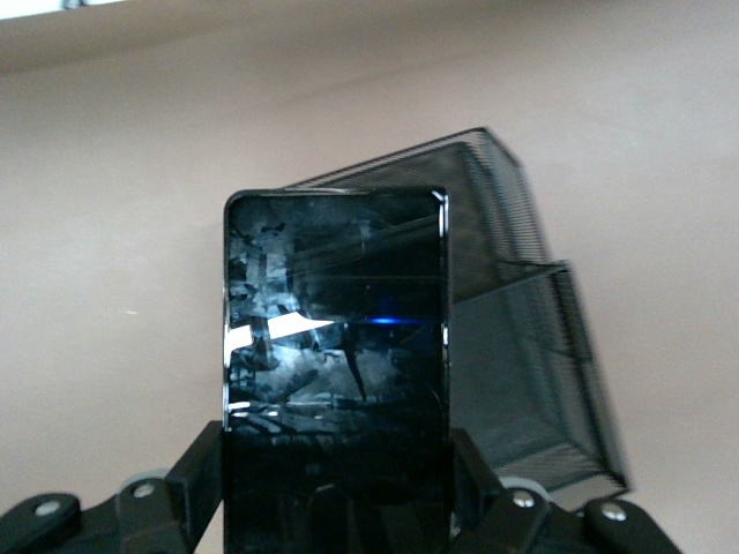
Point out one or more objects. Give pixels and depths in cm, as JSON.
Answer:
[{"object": "long slim black phone", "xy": [334, 346], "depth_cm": 14.5}]

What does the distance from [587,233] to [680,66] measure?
0.216 meters

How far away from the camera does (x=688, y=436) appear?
528 mm

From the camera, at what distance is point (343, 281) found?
0.476 ft

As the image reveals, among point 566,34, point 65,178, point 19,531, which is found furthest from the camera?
point 566,34

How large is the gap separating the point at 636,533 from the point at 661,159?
52.6cm

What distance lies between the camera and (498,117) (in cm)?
48.3

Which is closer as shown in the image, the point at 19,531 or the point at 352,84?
the point at 19,531

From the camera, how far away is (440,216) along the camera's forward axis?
0.145 meters

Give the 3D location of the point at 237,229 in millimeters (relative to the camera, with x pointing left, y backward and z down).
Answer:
(44, -145, -16)

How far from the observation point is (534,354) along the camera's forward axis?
1.588 ft

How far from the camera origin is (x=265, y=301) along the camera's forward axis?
14.5 centimetres

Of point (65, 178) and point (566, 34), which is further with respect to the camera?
point (566, 34)

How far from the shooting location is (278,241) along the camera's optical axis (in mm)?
146

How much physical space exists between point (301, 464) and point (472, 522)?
55 mm

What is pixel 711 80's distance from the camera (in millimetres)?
503

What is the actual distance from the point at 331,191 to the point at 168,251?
0.370 metres

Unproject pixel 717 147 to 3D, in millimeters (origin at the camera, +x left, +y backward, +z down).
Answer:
(-397, -508, -151)
